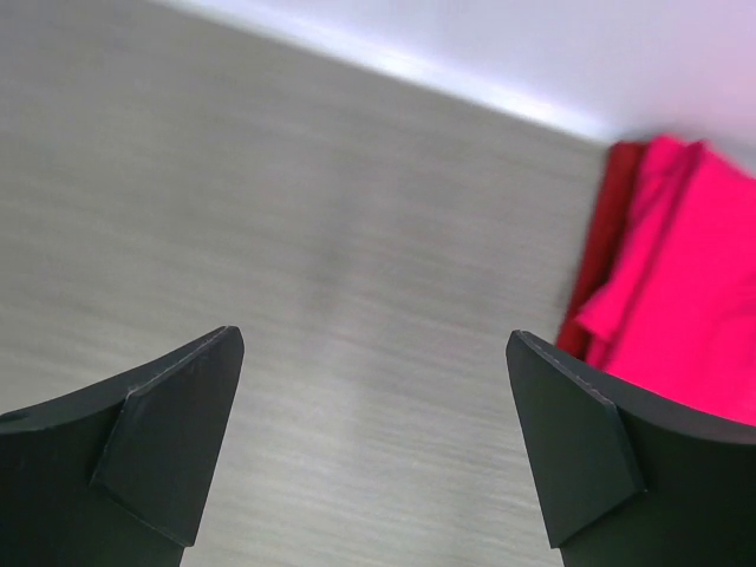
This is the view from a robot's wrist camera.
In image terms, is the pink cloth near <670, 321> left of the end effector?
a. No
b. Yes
a.
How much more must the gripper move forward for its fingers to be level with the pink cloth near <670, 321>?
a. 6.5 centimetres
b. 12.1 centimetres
b.
